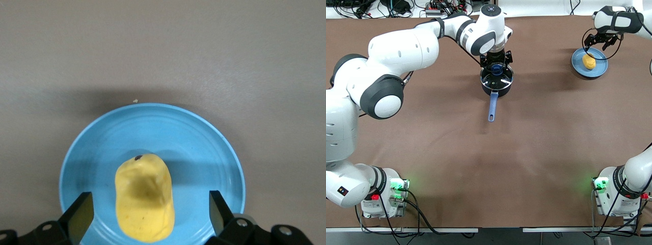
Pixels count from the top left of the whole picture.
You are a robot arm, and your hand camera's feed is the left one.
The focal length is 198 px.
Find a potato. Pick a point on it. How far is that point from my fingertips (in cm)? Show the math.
Where the fingertips would meet: pixel (151, 195), depth ≈ 16.4 cm
Potato: pixel (144, 204), depth ≈ 18.2 cm
Forward = object depth − fingertip depth = 18.2 − 16.4 = 1.8 cm
Right of the fingertips ≈ -0.8 cm
Down from the fingertips ≈ 1.5 cm
Distance = √(forward² + right² + down²) = √(1.8² + (-0.8)² + 1.5²) = 2.5 cm
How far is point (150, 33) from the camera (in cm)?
20.8
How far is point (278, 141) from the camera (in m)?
0.22
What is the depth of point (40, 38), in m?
0.21
